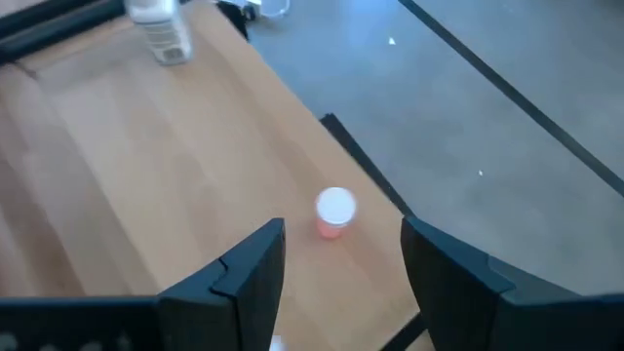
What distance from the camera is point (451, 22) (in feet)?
5.68

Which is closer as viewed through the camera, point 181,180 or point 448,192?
point 181,180

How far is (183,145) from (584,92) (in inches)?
79.68

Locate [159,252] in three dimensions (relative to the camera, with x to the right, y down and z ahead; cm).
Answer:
(-12.9, 6.2, 25.5)

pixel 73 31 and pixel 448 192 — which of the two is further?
pixel 448 192

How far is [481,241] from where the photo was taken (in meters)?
1.26

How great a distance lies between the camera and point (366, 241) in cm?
26.9

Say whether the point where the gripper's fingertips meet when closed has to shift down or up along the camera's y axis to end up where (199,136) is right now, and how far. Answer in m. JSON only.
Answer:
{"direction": "up", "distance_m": 0.055}

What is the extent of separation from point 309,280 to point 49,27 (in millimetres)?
602

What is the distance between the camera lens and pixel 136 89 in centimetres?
31.3

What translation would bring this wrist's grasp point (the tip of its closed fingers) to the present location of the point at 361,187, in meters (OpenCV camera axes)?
(0.029, -0.008, 0.178)

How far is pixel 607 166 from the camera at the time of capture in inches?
56.55

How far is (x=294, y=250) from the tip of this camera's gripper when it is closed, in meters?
0.16

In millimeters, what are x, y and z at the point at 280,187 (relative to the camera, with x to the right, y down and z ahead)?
(-34, 11, 283)

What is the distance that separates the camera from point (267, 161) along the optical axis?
0.957 feet

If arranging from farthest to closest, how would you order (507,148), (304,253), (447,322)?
(507,148)
(304,253)
(447,322)

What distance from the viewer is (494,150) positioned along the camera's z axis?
56.31 inches

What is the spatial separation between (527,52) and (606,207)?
0.88 m

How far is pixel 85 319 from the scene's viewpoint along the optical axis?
3.5cm

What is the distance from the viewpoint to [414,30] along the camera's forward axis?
1698 millimetres

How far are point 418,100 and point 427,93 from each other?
0.07 metres

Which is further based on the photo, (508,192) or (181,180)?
(508,192)

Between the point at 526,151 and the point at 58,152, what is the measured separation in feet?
5.44

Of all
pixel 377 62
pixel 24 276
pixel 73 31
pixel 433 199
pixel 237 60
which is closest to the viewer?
pixel 237 60

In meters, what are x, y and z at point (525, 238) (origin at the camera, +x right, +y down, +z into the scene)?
(0.843, 0.255, 1.274)

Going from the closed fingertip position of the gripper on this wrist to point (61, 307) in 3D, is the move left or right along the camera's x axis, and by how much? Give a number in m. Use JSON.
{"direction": "left", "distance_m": 0.039}

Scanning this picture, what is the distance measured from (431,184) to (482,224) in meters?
0.26
